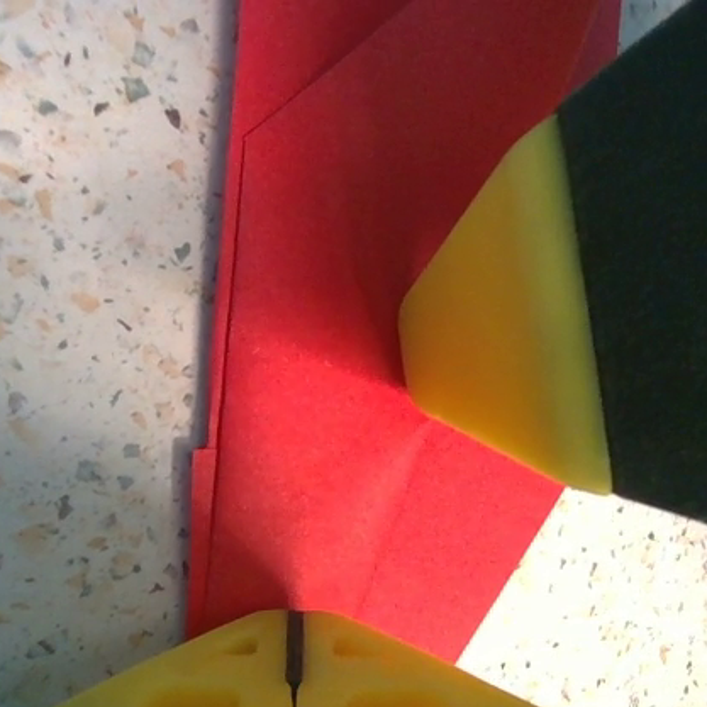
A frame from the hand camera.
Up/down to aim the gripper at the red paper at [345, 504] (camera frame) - Up.
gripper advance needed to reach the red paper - 1.4 centimeters.
